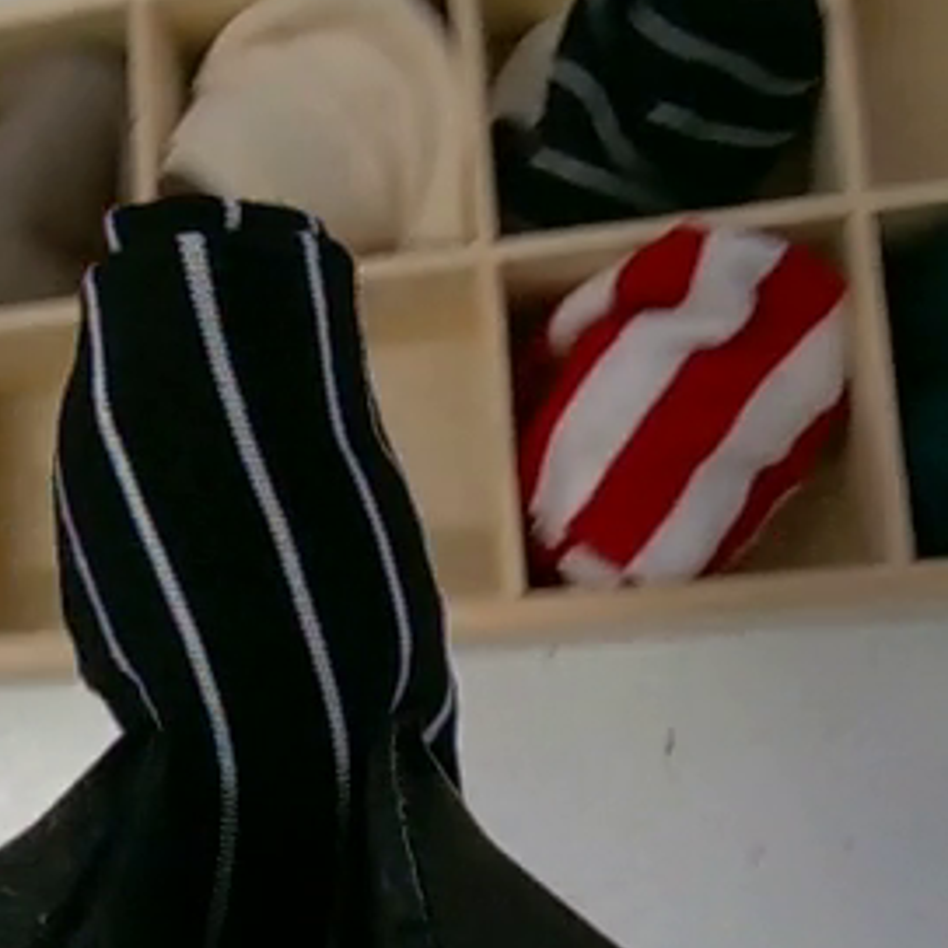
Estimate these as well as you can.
Suppose the cream roll at (316, 99) and the grey-brown roll at (1, 208) swapped spots. In the image, which side of the grey-brown roll at (1, 208) would the cream roll at (316, 99) then be on: left or right? left
In top-left-origin pixel coordinates, is the y of the red-and-white striped roll at (683, 393) minus the y of the cream roll at (316, 99) positive or negative? positive
Seen from the camera, is the motion right or left when the hand shifts sideways from where the cream roll at (316, 99) is to where the red-and-white striped roll at (683, 393) is? right
Which is safer from a crop that removes the bottom part of the photo, the grey-brown roll at (1, 208) or the red-and-white striped roll at (683, 393)? the grey-brown roll
After a horizontal flip of the picture, which one should I tell a viewer is the rightmost, the grey-brown roll at (1, 208) or the red-and-white striped roll at (683, 393)? the grey-brown roll
